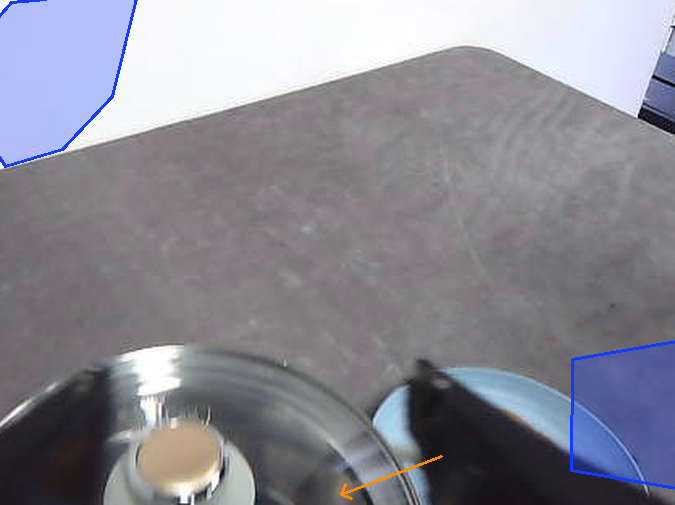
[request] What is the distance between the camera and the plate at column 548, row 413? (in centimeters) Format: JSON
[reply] {"estimate_cm": 58.3}
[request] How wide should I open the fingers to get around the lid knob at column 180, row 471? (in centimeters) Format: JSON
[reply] {"estimate_cm": 3.8}
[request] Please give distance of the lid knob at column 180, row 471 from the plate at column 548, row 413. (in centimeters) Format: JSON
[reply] {"estimate_cm": 37.5}
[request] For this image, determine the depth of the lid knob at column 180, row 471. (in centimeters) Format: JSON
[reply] {"estimate_cm": 31.8}
